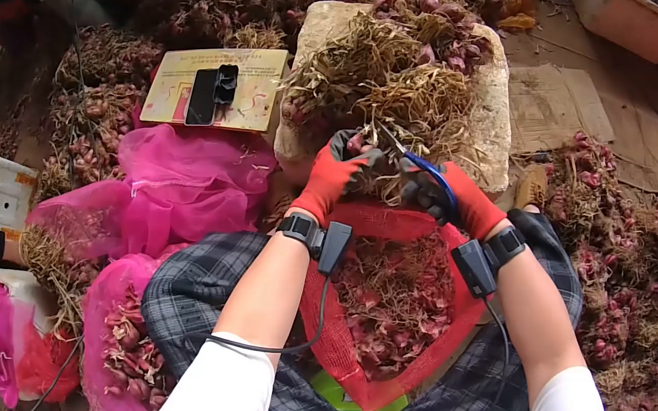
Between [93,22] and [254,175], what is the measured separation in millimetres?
983

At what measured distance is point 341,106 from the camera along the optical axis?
0.530m

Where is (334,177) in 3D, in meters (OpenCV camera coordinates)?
(0.008, -0.037, 0.435)

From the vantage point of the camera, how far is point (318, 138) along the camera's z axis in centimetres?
56.6

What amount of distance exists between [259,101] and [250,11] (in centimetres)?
36.1

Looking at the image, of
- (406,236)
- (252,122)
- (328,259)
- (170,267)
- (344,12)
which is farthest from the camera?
(252,122)

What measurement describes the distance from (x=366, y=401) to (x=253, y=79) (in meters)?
0.742

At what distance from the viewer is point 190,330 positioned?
390mm

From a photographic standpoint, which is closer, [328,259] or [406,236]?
[328,259]

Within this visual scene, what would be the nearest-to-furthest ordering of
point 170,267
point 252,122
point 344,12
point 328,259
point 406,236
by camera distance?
1. point 328,259
2. point 170,267
3. point 406,236
4. point 344,12
5. point 252,122

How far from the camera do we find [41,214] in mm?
682

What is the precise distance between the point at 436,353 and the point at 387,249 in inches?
7.74

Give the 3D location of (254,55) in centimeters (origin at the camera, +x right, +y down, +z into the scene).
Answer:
(-18.8, -38.8, 75.3)

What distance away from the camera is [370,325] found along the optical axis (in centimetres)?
52.7

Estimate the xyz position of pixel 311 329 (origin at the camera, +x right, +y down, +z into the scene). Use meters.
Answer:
(-0.028, 0.204, 0.501)

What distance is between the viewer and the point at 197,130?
2.409 feet

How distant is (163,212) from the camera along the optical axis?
0.626 metres

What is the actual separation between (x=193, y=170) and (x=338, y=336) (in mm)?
508

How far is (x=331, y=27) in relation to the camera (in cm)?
61.0

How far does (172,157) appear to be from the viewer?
0.700m

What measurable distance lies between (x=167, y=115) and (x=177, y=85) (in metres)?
0.093

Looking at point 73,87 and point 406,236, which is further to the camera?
point 73,87

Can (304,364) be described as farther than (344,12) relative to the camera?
Yes
